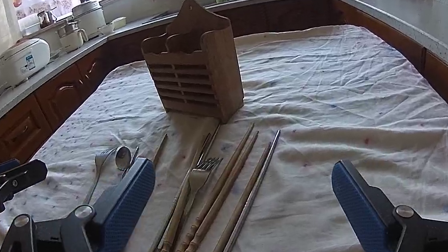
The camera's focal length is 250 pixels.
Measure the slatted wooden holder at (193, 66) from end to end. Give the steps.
Physical size: about 18.5 cm
Opposite edges: (180, 8), (201, 115)
Size in the image = sqrt((201 - 180)^2 + (115 - 8)^2) = 109 px
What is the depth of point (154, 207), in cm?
24.8
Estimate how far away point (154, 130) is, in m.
0.391
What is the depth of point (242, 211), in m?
0.224
